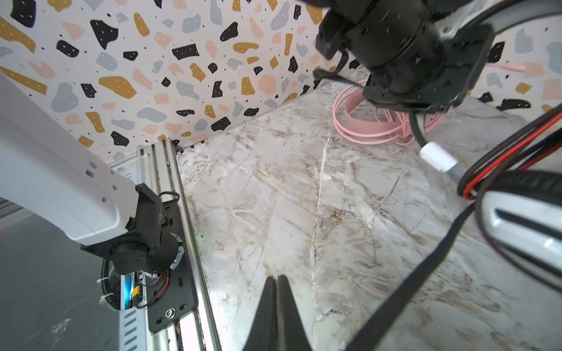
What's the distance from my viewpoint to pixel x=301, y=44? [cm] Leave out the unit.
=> 55
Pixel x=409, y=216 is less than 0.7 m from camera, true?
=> Yes
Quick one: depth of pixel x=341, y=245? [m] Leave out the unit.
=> 0.33
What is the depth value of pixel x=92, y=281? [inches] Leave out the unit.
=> 13
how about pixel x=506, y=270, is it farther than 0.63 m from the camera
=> No
